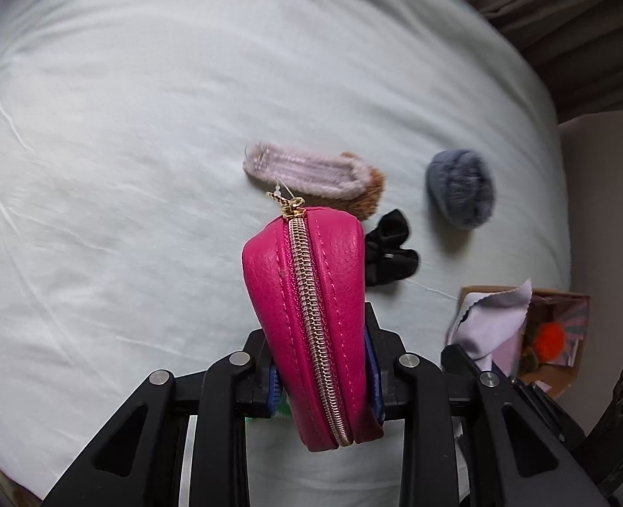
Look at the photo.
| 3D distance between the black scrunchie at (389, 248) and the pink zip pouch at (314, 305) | 16.5 cm |
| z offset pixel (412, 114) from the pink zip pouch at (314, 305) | 19.0 cm |
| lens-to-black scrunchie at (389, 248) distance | 22.8 cm |
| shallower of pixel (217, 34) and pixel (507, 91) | pixel (217, 34) |
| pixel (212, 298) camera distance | 19.5 cm |
